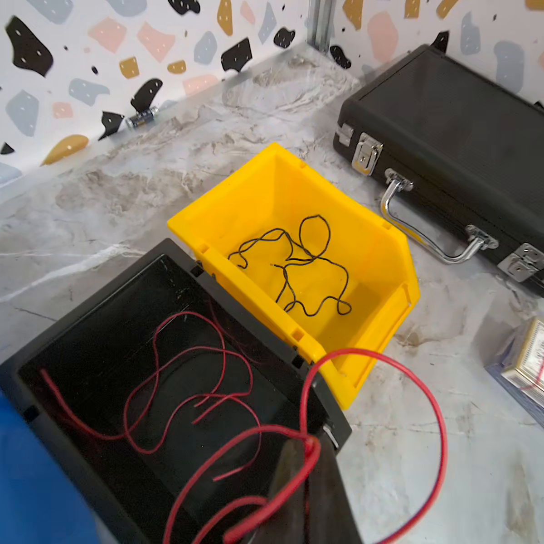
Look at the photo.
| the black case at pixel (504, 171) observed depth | 12.6 inches. |
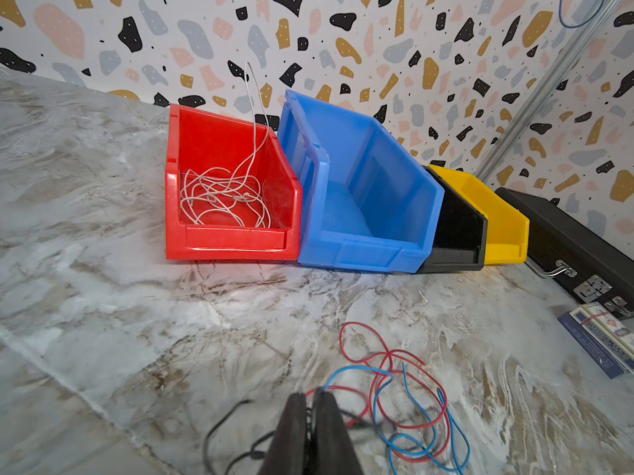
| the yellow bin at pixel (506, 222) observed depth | 18.0 inches. |
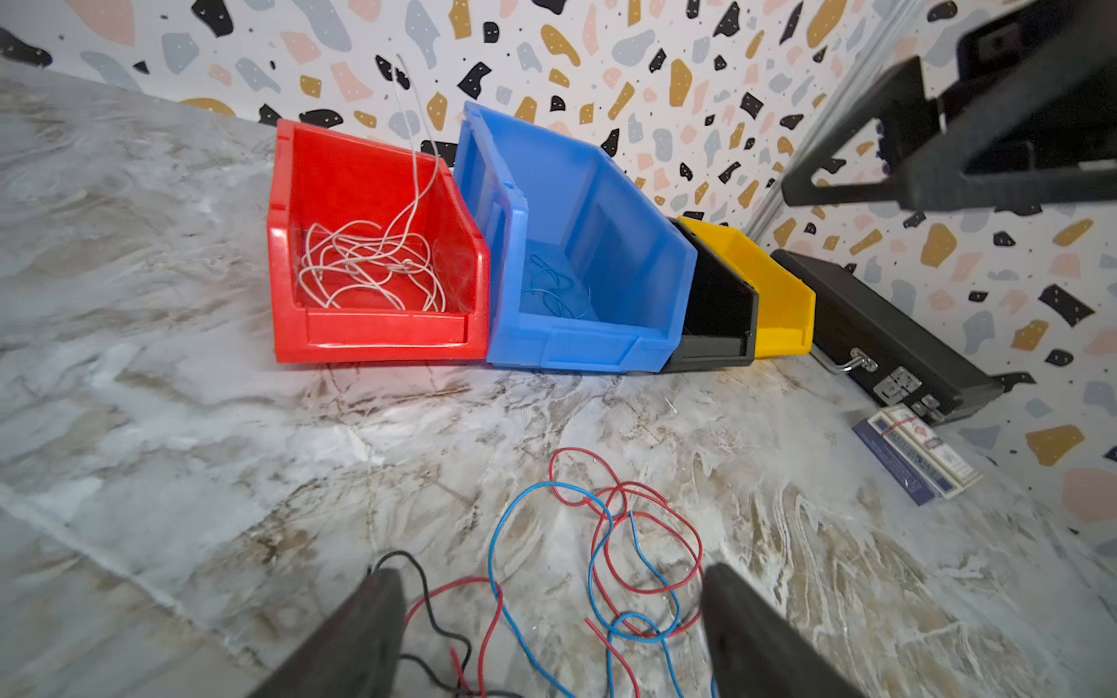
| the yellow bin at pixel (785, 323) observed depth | 18.6 inches. |
